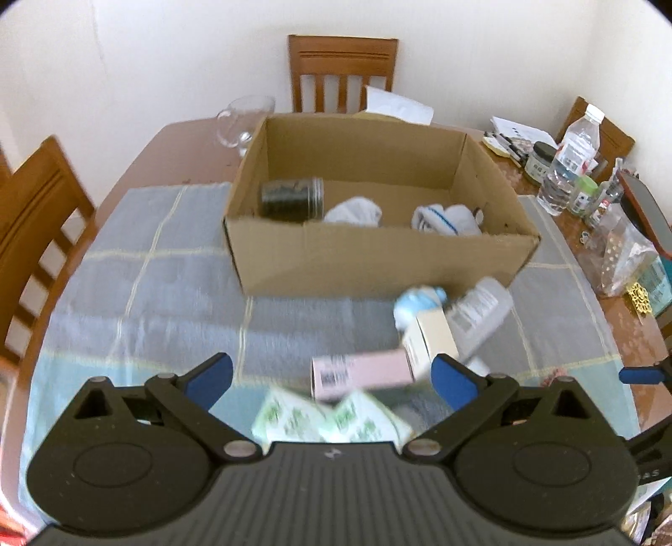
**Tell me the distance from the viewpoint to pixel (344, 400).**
21.4 cm

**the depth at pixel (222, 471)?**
5.2 cm

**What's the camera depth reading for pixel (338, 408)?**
20.9 cm

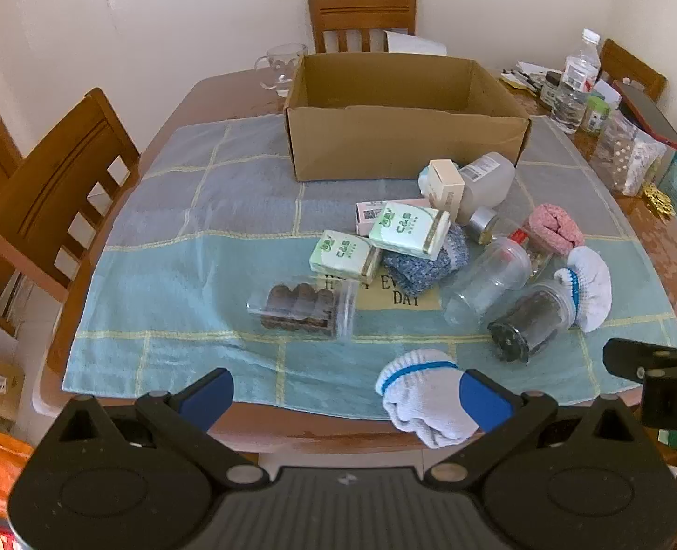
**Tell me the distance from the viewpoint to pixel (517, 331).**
24.4 cm

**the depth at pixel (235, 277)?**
34.0 cm

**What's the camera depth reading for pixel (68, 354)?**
29.4 cm

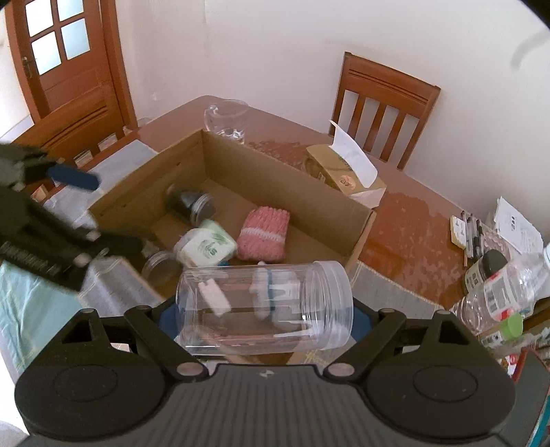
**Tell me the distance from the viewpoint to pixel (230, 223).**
38.1 cm

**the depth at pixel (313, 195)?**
31.6 cm

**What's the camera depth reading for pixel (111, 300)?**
29.4 cm

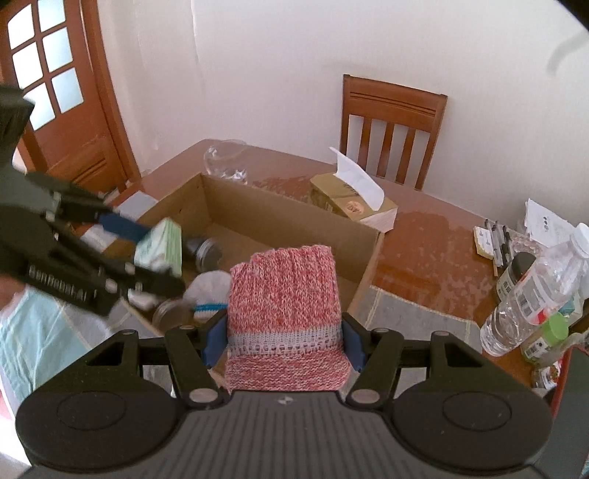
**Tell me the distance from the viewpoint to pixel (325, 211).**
31.3 cm

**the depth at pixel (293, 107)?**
102.5 cm

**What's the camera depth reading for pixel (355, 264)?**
34.1 cm

